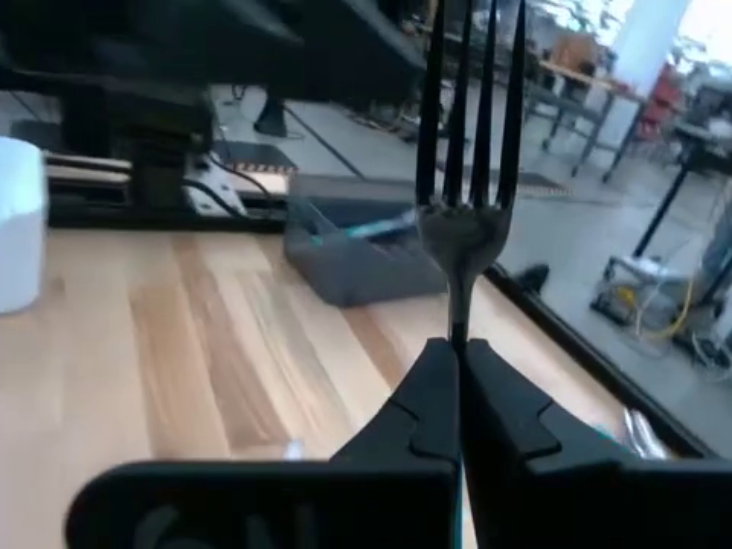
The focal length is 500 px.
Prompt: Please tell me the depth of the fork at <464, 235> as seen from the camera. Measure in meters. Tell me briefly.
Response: Depth: 0.10 meters.

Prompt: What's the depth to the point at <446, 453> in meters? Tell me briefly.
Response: Its depth is about 0.06 meters.

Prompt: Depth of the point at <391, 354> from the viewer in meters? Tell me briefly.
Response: Approximately 0.45 meters.

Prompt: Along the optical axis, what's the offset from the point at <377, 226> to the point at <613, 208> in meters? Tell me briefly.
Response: About 4.09 meters further away.

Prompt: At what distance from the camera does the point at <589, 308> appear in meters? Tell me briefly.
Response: Looks like 2.71 meters.

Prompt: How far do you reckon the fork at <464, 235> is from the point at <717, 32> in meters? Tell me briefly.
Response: roughly 5.00 meters

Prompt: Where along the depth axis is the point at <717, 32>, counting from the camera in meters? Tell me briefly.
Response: I'd estimate 3.73 meters.

